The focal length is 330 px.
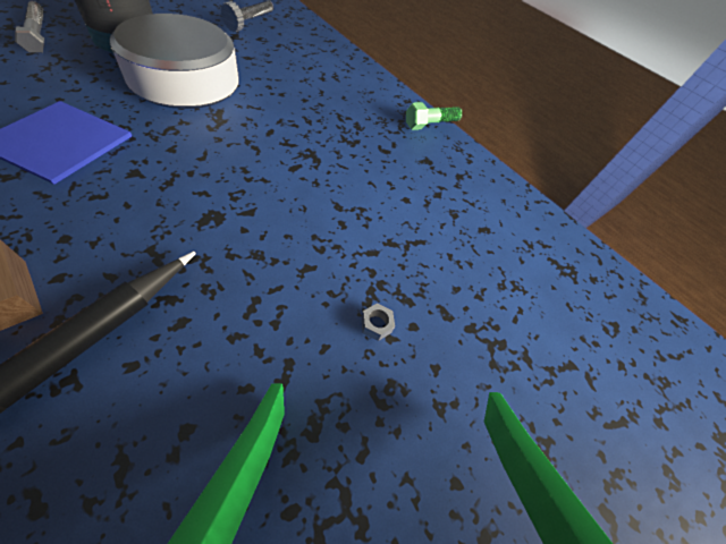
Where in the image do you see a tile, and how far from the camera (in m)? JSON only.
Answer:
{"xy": [58, 141], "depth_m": 0.215}

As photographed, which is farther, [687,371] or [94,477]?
[687,371]

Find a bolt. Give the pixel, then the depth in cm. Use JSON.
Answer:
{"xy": [430, 116], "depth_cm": 29.2}

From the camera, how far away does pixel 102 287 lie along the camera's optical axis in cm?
16.9

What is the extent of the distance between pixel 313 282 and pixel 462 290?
9.2cm

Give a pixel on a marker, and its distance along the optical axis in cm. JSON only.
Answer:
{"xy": [79, 333], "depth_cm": 14.2}

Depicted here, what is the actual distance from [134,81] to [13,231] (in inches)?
5.37

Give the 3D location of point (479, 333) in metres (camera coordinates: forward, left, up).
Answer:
(0.191, -0.067, -0.036)

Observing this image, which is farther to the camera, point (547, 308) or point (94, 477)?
point (547, 308)

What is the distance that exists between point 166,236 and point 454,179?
209 millimetres

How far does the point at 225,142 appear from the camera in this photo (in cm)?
24.6

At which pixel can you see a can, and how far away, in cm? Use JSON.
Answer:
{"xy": [176, 60], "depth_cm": 23.2}

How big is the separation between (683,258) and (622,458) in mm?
2118

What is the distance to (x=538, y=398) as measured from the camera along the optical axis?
17.5cm

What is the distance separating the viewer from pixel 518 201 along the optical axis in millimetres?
265

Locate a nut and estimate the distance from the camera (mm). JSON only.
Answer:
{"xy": [380, 314], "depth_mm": 183}

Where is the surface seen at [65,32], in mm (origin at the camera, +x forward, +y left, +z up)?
(291, 262, 211)

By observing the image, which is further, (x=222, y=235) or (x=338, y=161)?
(x=338, y=161)

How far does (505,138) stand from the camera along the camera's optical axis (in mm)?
2025

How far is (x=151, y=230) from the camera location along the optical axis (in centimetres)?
19.2

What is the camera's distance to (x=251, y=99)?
0.282m

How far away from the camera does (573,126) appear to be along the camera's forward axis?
2266 mm
